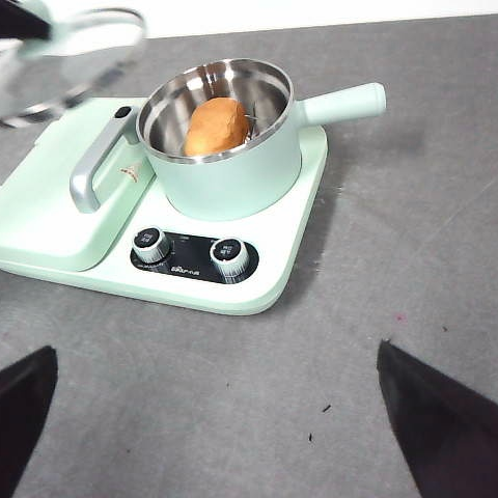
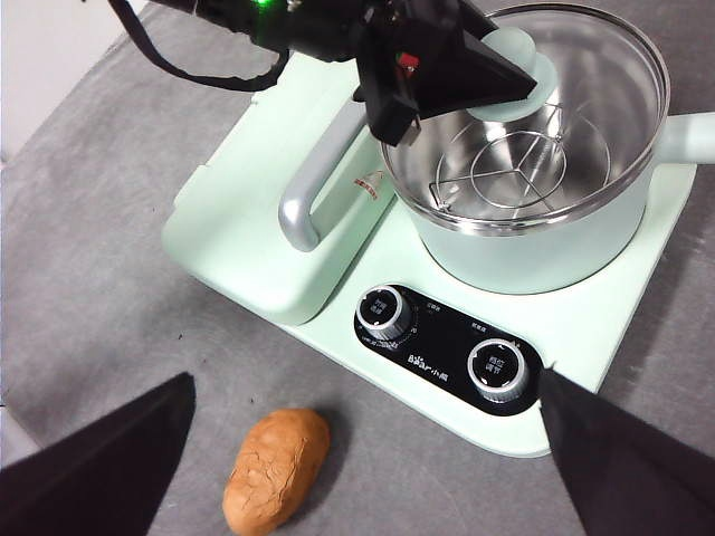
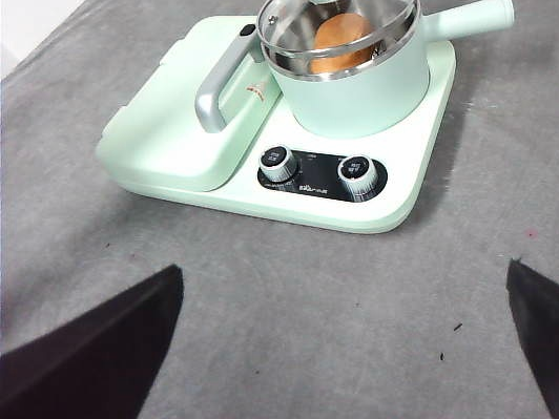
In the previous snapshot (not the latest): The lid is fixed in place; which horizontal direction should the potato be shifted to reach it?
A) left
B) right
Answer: B
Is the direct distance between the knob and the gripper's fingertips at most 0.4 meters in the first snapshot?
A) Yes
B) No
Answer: A
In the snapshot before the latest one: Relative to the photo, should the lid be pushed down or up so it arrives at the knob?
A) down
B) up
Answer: A
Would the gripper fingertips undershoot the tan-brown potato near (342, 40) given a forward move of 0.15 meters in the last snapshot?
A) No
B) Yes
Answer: B
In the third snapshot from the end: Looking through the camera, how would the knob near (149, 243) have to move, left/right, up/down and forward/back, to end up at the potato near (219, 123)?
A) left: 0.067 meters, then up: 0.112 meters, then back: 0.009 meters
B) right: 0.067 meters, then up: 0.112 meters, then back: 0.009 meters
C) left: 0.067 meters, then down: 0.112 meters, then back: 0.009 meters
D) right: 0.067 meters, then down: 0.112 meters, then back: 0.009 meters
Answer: B
